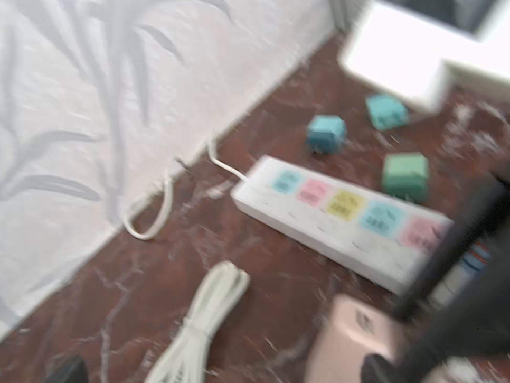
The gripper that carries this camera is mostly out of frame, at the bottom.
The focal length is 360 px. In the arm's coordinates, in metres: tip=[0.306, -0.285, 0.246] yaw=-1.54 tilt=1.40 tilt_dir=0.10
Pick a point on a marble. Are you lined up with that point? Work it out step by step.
Marble: at (112, 317)
Going straight down, the gripper lands: below the image
Offset right in the image ≈ -0.250 m
Offset up in the image ≈ 0.217 m
Image right, in the arm's axes = (cos(yaw), sin(yaw)) = (cos(-1.54), sin(-1.54)) = (0.031, -1.000)
Image up, in the arm's axes = (-sin(yaw), cos(yaw)) = (1.000, 0.031)
Move = offset right * image right + offset up * image up = -0.250 * (0.031, -1.000) + 0.217 * (1.000, 0.031) = (0.209, 0.257) m
Goal = tip + move = (0.306, -0.285) + (0.209, 0.257) = (0.515, -0.028) m
Distance to move = sqrt(0.209^2 + 0.257^2) = 0.331 m
Lined up (within 0.02 m)? 0.331 >= 0.02, so no
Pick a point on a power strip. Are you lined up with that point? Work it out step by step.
Power strip: at (376, 234)
Going straight down, the gripper lands: below the image
Offset right in the image ≈ 0.079 m
Offset up in the image ≈ 0.196 m
Image right, in the arm's axes = (cos(yaw), sin(yaw)) = (cos(-1.54), sin(-1.54)) = (0.031, -1.000)
Image up, in the arm's axes = (-sin(yaw), cos(yaw)) = (1.000, 0.031)
Move = offset right * image right + offset up * image up = 0.079 * (0.031, -1.000) + 0.196 * (1.000, 0.031) = (0.198, -0.073) m
Goal = tip + move = (0.306, -0.285) + (0.198, -0.073) = (0.504, -0.358) m
Distance to move = sqrt(0.198^2 + (-0.073)^2) = 0.211 m
Lined up (within 0.02 m)? 0.211 >= 0.02, so no
